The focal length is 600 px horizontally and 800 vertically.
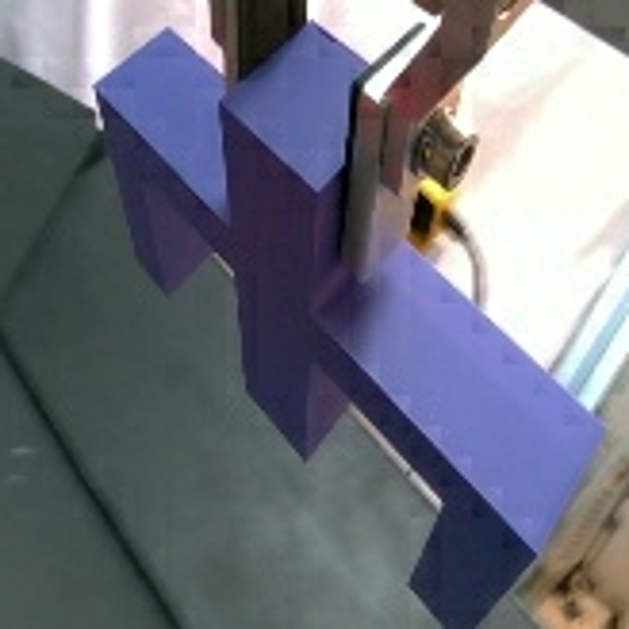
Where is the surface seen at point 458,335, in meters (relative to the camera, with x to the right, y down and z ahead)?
(0.035, 0.004, 0.149)

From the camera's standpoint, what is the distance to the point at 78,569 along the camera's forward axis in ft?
1.388

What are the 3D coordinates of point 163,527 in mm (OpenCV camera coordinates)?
(-121, 128, 474)

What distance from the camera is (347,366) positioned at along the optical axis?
147mm

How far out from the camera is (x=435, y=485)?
0.145 m

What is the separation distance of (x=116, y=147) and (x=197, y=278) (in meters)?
0.405

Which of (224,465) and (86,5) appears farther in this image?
(86,5)

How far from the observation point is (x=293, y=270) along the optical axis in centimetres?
14.3

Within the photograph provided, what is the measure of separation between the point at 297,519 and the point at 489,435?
0.369 meters

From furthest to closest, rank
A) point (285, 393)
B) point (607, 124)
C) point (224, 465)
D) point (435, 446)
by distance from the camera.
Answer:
point (607, 124)
point (224, 465)
point (285, 393)
point (435, 446)

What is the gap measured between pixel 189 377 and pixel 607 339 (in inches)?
14.15

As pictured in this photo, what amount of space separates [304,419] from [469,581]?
0.056 meters

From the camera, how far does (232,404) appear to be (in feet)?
1.745

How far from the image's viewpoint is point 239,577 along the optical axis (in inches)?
18.20

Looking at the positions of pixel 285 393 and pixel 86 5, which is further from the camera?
pixel 86 5

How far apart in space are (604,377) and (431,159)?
465 mm

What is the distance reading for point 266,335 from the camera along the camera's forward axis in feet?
0.562

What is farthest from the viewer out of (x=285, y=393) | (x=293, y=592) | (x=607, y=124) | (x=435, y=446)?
(x=607, y=124)

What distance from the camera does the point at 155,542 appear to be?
46.7 centimetres

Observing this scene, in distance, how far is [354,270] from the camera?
135 millimetres

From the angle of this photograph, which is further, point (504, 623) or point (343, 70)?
point (504, 623)

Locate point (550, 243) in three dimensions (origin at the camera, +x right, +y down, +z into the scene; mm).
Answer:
(209, -47, 546)

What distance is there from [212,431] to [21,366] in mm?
185
